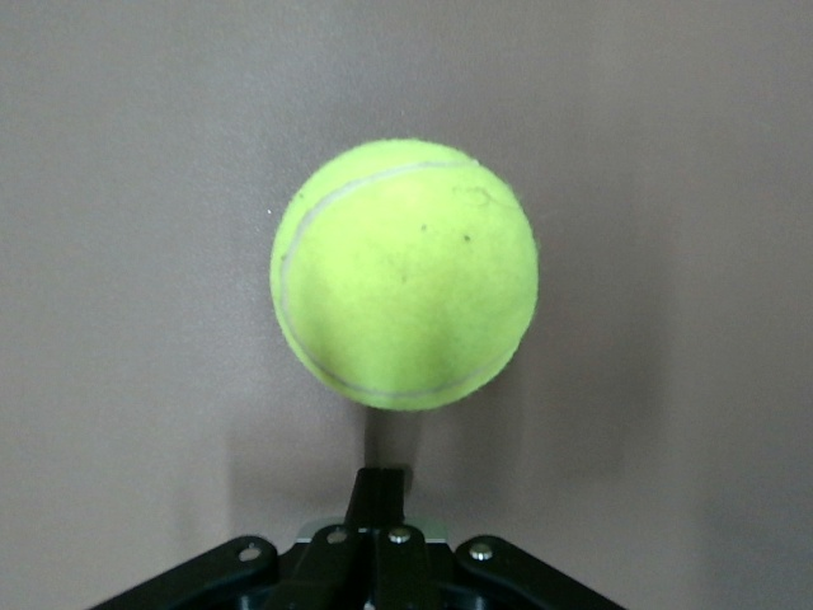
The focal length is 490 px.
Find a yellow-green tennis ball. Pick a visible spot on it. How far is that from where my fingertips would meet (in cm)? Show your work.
Where the fingertips would meet: pixel (379, 496), depth ~ 16.4 cm
Yellow-green tennis ball: pixel (404, 272), depth ~ 10.5 cm
Forward = object depth - fingertip depth = 10.5 - 16.4 = -5.9 cm
Right of the fingertips ~ 0.9 cm
Down from the fingertips ~ -7.0 cm
Total distance = sqrt(forward**2 + right**2 + down**2) = sqrt((-5.9)**2 + 0.9**2 + (-7.0)**2) = 9.2 cm
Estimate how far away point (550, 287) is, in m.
0.147
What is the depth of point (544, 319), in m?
0.148
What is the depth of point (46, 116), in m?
0.137
